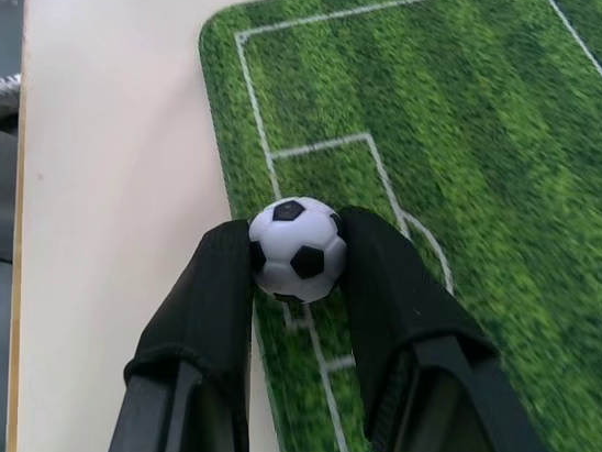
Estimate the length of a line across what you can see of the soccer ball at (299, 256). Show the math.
Actual size ≈ 2.2 cm
Edges: (292, 197), (305, 304)
Apparent size = √((305 − 292)² + (304 − 197)²) = 108 px
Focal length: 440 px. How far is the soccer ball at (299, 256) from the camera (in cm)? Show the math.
Depth = focal length × actual size / apparent size = 440 × 2.2 / 108 = 9.0 cm
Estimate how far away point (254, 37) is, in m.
0.141
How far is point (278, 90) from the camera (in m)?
0.131
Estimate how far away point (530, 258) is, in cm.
10.9
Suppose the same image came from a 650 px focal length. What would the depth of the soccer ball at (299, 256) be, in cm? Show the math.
Depth = focal length × actual size / apparent size = 650 × 2.2 / 108 = 13.2 cm
